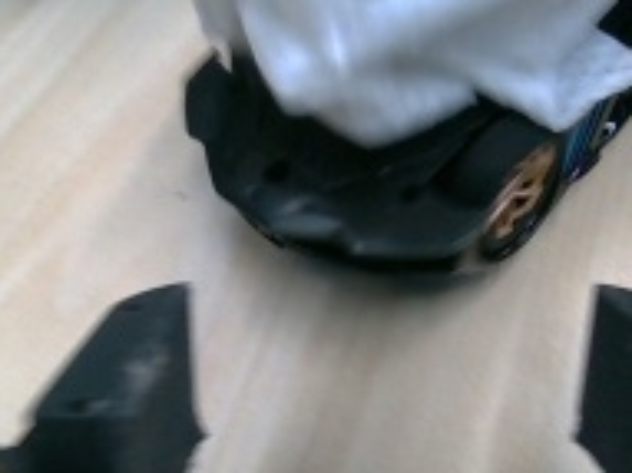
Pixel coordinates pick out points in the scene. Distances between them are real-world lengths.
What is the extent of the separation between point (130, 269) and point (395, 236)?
0.059m

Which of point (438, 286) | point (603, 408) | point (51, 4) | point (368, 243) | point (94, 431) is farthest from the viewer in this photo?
point (51, 4)

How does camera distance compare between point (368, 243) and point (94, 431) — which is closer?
point (94, 431)

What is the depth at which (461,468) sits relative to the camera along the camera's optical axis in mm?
114

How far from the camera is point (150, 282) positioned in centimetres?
14.3

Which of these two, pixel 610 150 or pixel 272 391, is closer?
pixel 272 391

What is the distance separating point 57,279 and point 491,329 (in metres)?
0.086

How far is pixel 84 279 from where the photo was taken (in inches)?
5.73

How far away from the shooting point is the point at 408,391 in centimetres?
12.3

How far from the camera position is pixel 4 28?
20.1 centimetres

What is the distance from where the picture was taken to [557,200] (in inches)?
5.55

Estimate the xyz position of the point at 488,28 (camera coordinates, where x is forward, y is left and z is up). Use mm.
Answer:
(101, -24, 29)

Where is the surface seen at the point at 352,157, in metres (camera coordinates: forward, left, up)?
(0.117, -0.006, 0.013)

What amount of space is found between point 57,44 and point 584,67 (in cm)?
13.8

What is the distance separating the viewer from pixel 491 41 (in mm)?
103

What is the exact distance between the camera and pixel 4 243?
154 mm

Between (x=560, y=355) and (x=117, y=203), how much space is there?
0.096 metres
